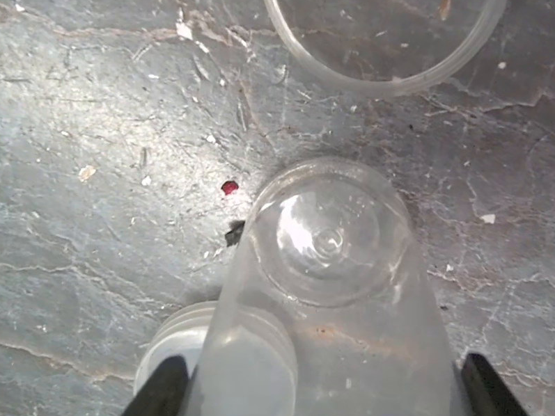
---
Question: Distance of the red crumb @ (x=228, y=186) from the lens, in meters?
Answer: 0.154 m

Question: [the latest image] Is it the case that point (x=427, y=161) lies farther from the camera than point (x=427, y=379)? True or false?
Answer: true

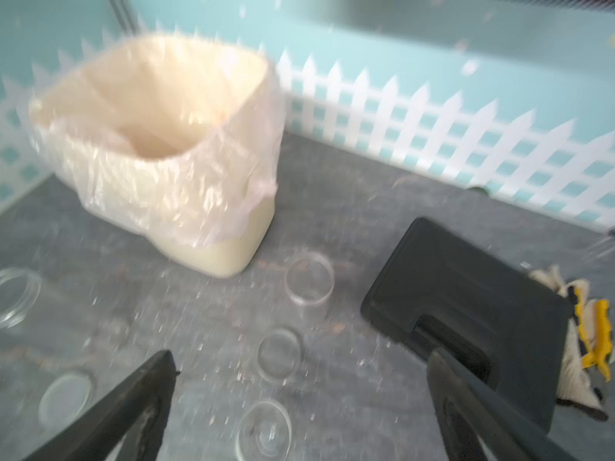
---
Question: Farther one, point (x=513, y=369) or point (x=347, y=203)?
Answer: point (x=347, y=203)

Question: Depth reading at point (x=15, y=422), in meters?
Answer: 0.330 m

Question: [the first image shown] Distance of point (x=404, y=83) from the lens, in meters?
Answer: 0.133 m

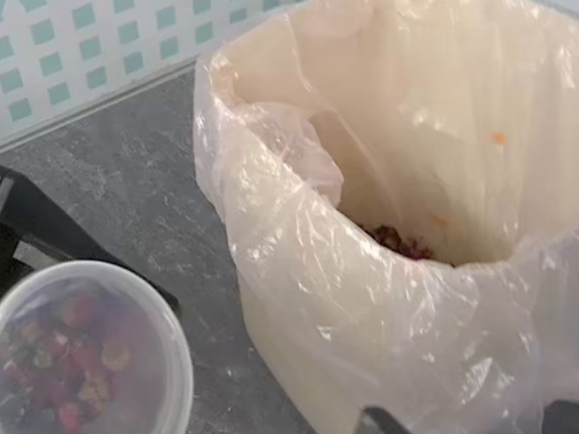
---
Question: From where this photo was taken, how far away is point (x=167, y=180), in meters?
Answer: 0.672 m

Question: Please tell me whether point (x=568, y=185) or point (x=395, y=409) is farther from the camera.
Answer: point (x=568, y=185)

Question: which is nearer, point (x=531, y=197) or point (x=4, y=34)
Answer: point (x=531, y=197)

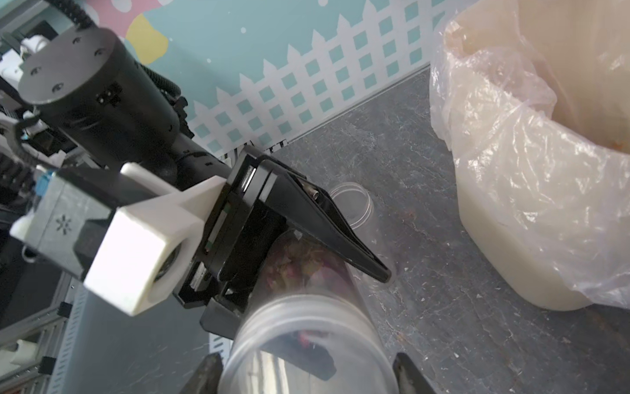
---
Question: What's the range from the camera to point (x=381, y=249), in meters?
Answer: 0.458 m

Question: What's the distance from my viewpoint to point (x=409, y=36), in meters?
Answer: 0.694 m

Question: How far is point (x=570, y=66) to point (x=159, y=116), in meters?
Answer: 0.388 m

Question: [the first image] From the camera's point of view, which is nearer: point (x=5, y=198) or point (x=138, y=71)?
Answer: point (x=138, y=71)

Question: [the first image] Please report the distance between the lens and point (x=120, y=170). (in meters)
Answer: 0.156 m

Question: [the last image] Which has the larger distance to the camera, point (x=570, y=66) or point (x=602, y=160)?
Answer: point (x=570, y=66)

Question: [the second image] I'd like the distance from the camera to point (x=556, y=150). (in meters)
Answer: 0.483 m

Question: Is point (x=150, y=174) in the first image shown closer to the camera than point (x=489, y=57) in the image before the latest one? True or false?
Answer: true

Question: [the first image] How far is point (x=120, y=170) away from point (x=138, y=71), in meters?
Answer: 0.031 m

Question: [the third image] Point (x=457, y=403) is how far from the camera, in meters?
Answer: 0.289 m

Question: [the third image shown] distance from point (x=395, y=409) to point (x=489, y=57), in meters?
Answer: 0.246 m

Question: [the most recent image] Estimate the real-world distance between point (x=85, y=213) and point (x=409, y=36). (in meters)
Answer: 0.754 m

